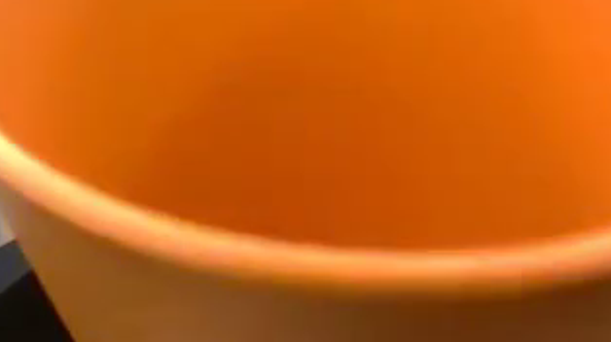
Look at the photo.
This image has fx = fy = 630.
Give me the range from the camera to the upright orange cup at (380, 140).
4.2 inches
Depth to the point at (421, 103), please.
4.0 inches
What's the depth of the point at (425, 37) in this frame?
3.8 inches
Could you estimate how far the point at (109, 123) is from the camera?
3.2 inches
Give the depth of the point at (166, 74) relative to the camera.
3.4 inches
